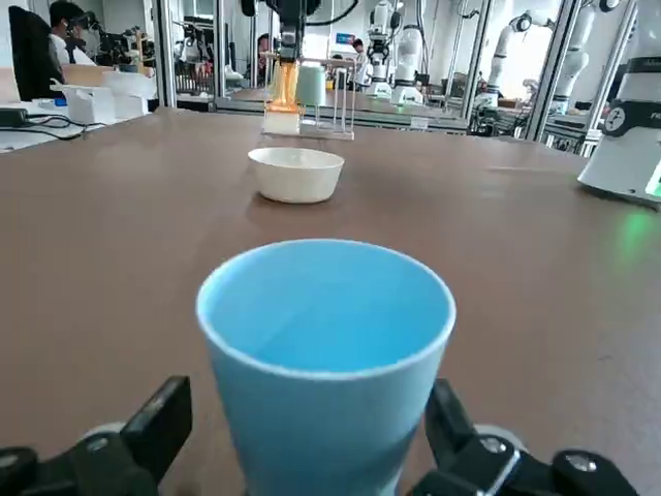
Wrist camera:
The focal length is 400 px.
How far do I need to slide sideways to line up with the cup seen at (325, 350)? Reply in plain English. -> For the cup seen at (325, 350): 0.6 centimeters to the right.
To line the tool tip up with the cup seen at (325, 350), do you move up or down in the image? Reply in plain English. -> Head up to aim at the cup seen at (325, 350).
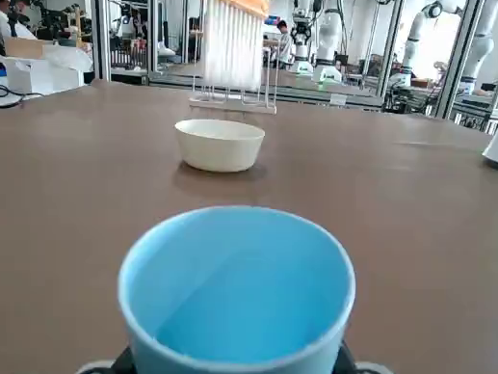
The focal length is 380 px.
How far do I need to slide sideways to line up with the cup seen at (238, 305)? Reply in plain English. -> For the cup seen at (238, 305): 0.2 centimeters to the left.
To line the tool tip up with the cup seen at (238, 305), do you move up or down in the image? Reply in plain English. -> Head up to aim at the cup seen at (238, 305).
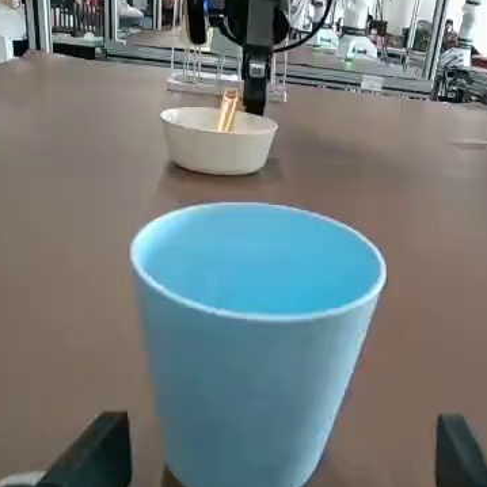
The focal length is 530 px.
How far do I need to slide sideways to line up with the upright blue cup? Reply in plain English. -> For the upright blue cup: 0.6 centimeters to the left.
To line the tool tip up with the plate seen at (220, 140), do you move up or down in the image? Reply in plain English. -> Head up to aim at the plate.
